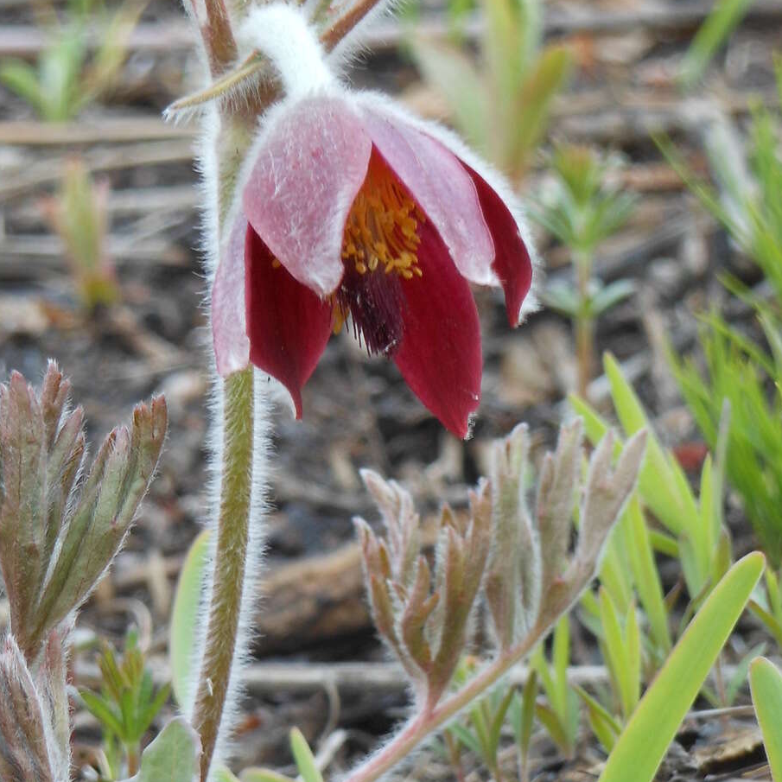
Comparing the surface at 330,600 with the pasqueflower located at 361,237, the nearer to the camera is the pasqueflower located at 361,237.
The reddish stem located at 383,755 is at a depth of 9.8 inches.
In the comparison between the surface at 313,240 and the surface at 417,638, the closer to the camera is the surface at 313,240.
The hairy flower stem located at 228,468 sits 9.3 inches from the camera.
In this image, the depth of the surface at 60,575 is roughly 8.7 inches.
